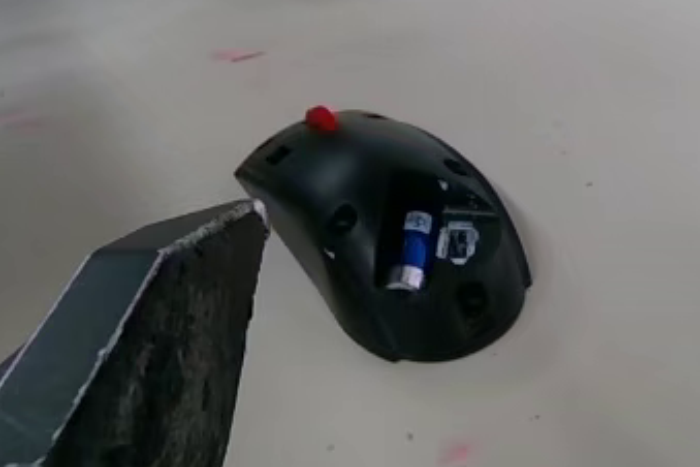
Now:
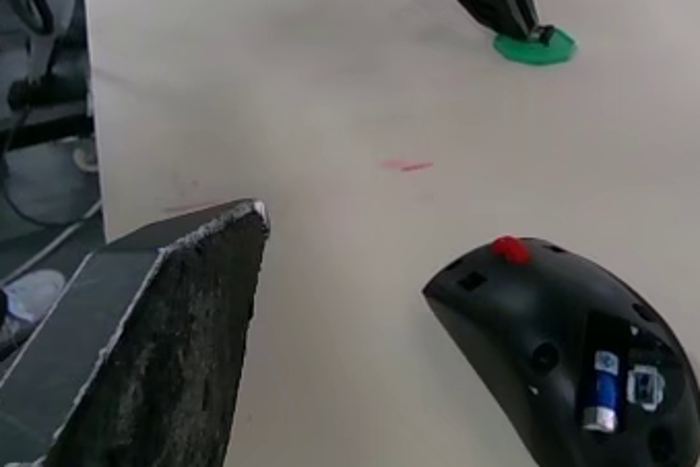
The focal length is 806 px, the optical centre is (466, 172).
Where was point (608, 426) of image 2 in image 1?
[413, 284]
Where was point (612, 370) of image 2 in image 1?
[423, 229]
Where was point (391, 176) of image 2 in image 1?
[220, 69]
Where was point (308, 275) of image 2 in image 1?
[118, 173]
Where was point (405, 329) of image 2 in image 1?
hidden
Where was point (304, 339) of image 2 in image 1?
[107, 236]
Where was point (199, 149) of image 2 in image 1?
[13, 60]
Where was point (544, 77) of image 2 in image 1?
out of view
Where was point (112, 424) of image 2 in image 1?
on the gripper
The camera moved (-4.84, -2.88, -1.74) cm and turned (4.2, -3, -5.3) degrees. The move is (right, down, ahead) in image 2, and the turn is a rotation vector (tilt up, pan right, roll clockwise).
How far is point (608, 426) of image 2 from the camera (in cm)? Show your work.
Match in image 1: (413, 284)
Lens distortion: small
Without the rotation = (413, 284) rotated by (-4.2, 3, 5.3) degrees = (442, 341)
Disparity in x = 442 - 608 = -166 px
Pixels from centre = 442 - 466 = -24 px
Depth = (focal length * move right - pixels from centre * move ahead) / disparity = (806 * (-4.84) - (-24) * (-1.74)) / (-166) = (-3901.04 - 41.76) / (-166) = -3942.8 / (-166) = 23.8 cm
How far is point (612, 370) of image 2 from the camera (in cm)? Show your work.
Match in image 1: (423, 229)
Lens distortion: small
Without the rotation = (423, 229) rotated by (-4.2, 3, 5.3) degrees = (457, 286)
Disparity in x = 457 - 612 = -155 px
Pixels from centre = 457 - 466 = -9 px
Depth = (focal length * move right - pixels from centre * move ahead) / disparity = (806 * (-4.84) - (-9) * (-1.74)) / (-155) = (-3901.04 - 15.66) / (-155) = -3916.7 / (-155) = 25.3 cm
